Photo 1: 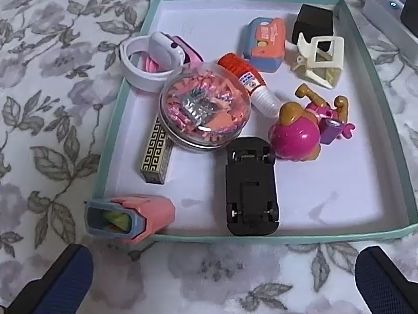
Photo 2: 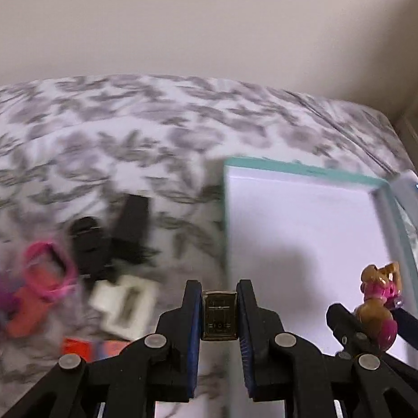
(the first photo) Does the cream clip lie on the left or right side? right
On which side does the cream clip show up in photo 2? left
